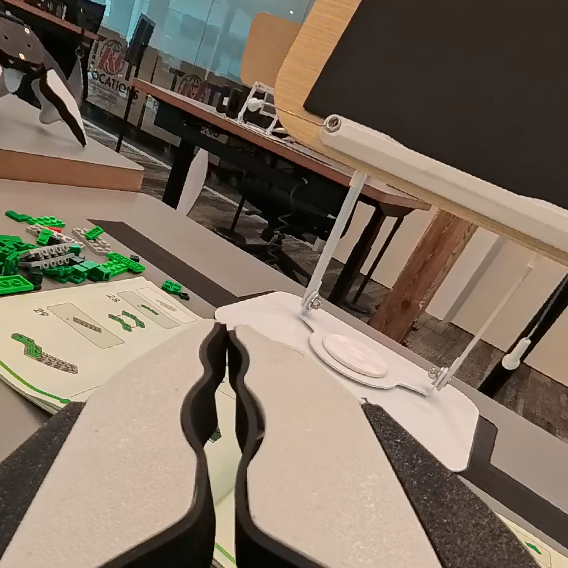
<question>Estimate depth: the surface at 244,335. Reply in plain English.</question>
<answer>From the viewpoint of this photo, the surface at 244,335 is 117 mm away.</answer>
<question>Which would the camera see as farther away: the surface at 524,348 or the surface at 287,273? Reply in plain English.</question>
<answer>Comparing the surface at 287,273 and the surface at 524,348, the more distant object is the surface at 287,273.</answer>
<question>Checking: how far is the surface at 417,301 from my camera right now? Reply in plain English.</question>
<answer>Relative to the camera, the surface at 417,301 sits at a depth of 2475 mm.</answer>
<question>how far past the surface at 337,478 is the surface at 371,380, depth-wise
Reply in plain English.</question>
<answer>Relative to the camera, the surface at 371,380 is deeper than the surface at 337,478 by 310 mm.</answer>
